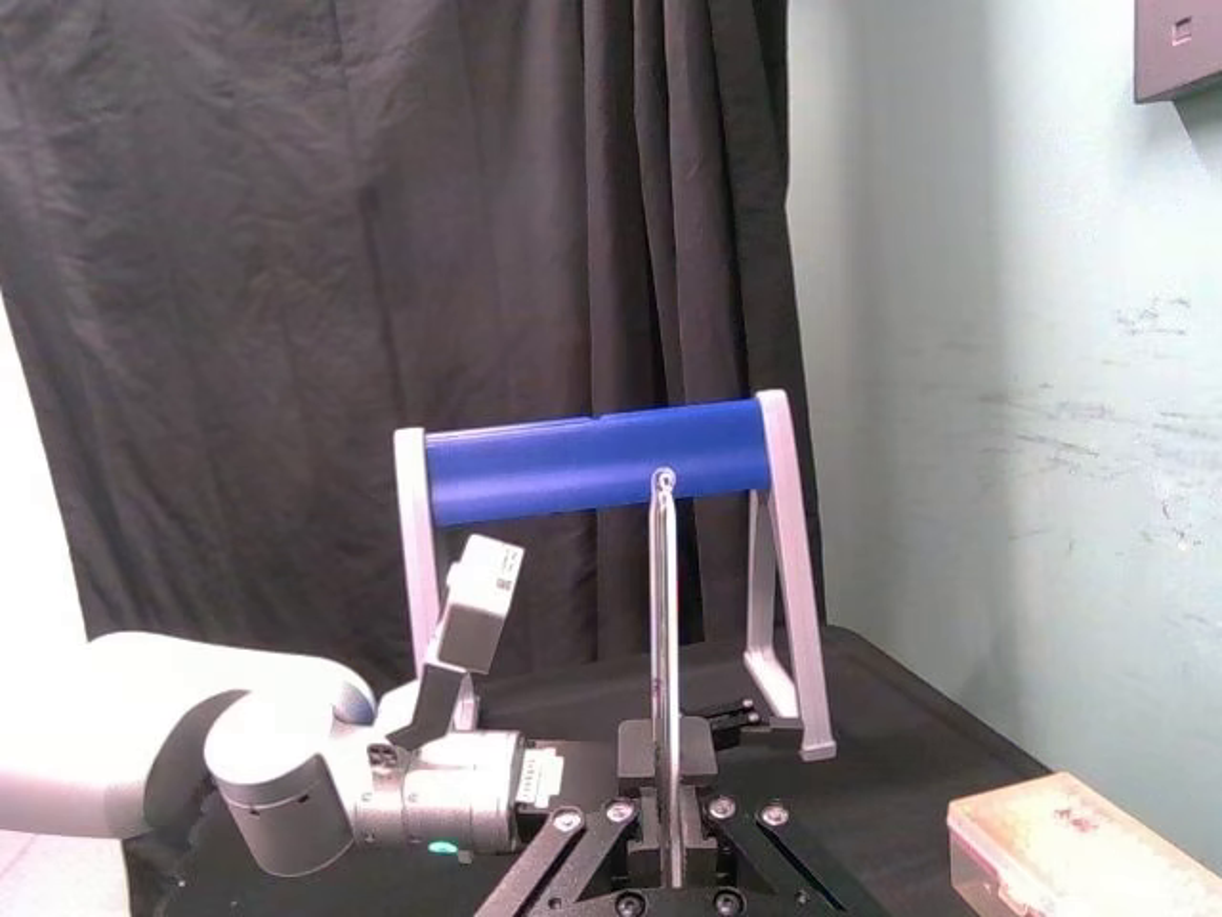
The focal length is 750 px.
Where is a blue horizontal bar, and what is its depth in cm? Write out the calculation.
Location: (583, 463)
Edge pixels: (430, 481), (764, 442)
Size in pixels = √((764 − 430)² + (481 − 442)²) = 336 px
Physical size ≈ 25.5 cm
Distance = focal length × physical size ÷ size in pixels = 750 × 25.5 ÷ 336 = 56.9 cm
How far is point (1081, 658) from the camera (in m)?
0.853
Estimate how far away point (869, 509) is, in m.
1.268
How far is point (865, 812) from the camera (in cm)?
51.4
